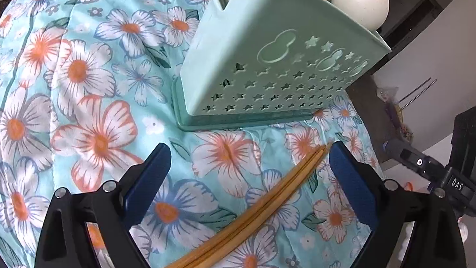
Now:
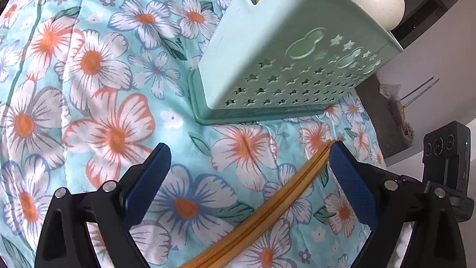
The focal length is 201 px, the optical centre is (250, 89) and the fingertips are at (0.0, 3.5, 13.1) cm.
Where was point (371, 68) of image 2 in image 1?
[358, 70]
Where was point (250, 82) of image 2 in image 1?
[225, 87]
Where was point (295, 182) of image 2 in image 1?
[281, 188]
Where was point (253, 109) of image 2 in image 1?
[237, 115]
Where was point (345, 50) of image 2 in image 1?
[324, 52]
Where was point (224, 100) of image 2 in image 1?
[202, 107]
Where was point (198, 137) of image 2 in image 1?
[178, 143]
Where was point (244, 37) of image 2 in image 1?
[216, 42]
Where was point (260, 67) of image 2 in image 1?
[234, 72]
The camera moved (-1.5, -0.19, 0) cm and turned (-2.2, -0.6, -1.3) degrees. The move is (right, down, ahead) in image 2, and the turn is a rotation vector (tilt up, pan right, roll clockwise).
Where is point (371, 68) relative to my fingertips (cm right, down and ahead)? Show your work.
Match in image 1: (358, 70)
Lens distortion: too large to triangulate
Depth by eye ≈ 19.0 cm
Right of the camera ≈ 13.2 cm
Down from the camera ≈ -2.3 cm
From the fingertips = (right, down, depth) - fingertips = (13.2, -2.3, 19.0) - (0.0, 3.5, 13.1) = (13.2, -5.8, 5.9) cm
Between the fingers? no
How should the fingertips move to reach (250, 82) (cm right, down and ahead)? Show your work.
Match in image 1: (225, 87)
Lens distortion: small
Without the rotation = (225, 87) rotated by (2.2, 0.6, 1.3) degrees = (227, 79)
Shift in x = 227 - 250 = -23 px
Pixels from centre = 227 - 250 = -23 px
Depth = (focal length × move right - pixels from centre × move ahead) / shift = (201 × (-1.5) - (-23) × 0) / (-23) = (-301.5 - 0) / (-23) = -301.5 / (-23) = 13.1 cm
Right of the camera = (x - centre x) × depth / focal length = (250 - 250) × 13.1 / 201 = 0.0 cm
Down from the camera = (y - centre y) × depth / focal length = (82 - 89) × 13.1 / 201 = -0.5 cm
From the fingertips = (right, down, depth) - fingertips = (0.0, -0.5, 13.1) - (0.0, 3.5, 13.1) = (0.0, -4.0, 0.0) cm
Between the fingers? no
